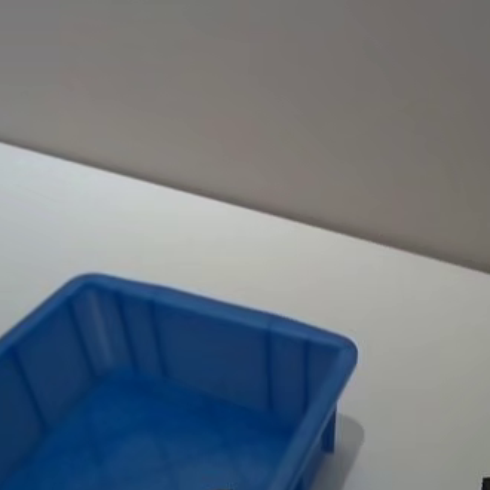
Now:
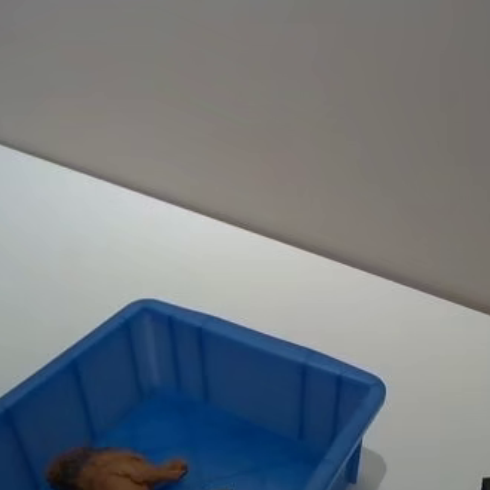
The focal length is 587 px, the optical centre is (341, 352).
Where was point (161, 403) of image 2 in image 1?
[116, 384]
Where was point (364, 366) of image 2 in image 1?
[332, 327]
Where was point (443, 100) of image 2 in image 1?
[393, 36]
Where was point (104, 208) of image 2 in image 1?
[36, 180]
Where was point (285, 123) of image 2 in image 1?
[225, 73]
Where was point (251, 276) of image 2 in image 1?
[203, 242]
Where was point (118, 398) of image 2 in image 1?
[67, 383]
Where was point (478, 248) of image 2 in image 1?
[440, 196]
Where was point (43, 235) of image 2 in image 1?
out of view
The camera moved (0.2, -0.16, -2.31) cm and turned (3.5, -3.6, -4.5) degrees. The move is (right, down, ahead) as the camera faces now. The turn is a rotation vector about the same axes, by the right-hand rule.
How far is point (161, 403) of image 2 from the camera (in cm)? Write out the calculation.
Same point in image 1: (116, 384)
Lens distortion: small
Without the rotation = (116, 384) rotated by (-3.5, 3.6, 4.5) degrees = (153, 403)
Parallax in x = 153 - 161 = -8 px, too small to triangulate
Depth by eye ~ 40.1 cm
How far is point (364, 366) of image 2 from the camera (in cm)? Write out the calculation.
Same point in image 1: (332, 327)
Lens distortion: small
Without the rotation = (332, 327) rotated by (-3.5, 3.6, 4.5) degrees = (369, 364)
Parallax in x = 369 - 364 = 5 px, too small to triangulate
Depth by eye ~ 45.9 cm
